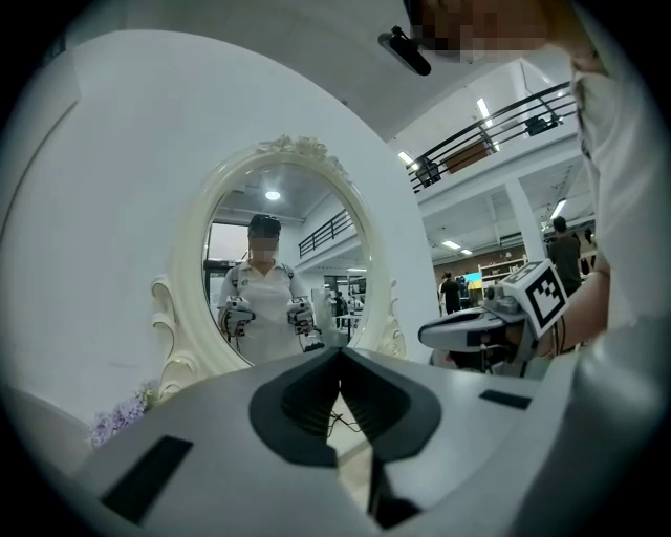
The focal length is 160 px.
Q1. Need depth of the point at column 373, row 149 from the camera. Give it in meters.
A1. The depth is 0.722 m.

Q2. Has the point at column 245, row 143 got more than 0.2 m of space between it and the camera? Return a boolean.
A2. true

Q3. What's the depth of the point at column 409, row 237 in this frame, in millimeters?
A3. Roughly 706 mm from the viewpoint.

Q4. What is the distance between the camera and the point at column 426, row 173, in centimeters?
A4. Estimated at 265.0 cm.

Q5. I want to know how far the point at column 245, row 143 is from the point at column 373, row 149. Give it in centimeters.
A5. ~69.2 cm

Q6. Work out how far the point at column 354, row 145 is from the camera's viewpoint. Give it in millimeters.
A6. I'd say 602 mm.

